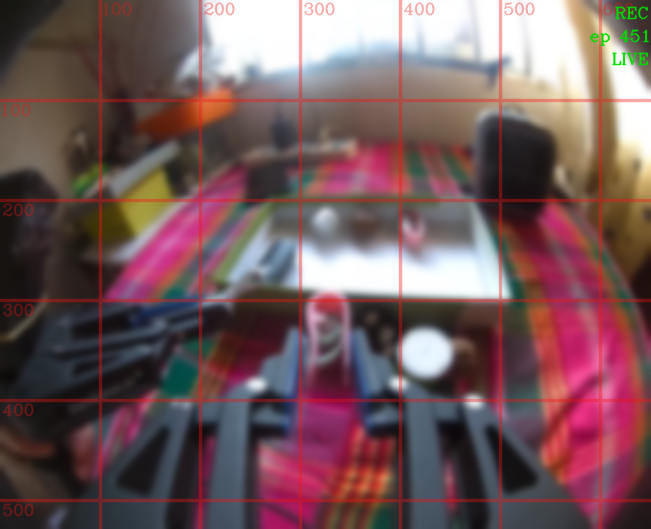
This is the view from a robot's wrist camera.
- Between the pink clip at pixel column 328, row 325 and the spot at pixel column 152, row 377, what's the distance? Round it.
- 9 centimetres
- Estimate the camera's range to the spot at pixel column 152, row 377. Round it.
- 8 centimetres
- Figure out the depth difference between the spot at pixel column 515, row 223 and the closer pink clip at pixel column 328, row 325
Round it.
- 13 centimetres
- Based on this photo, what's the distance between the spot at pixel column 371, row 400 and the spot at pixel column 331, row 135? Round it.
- 58 centimetres
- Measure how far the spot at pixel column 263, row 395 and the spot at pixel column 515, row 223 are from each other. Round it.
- 34 centimetres
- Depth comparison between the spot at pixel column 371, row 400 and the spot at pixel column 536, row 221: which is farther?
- The spot at pixel column 536, row 221
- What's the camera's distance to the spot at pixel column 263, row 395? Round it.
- 7 centimetres
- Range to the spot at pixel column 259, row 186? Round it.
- 40 centimetres
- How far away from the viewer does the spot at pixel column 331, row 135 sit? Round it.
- 52 centimetres
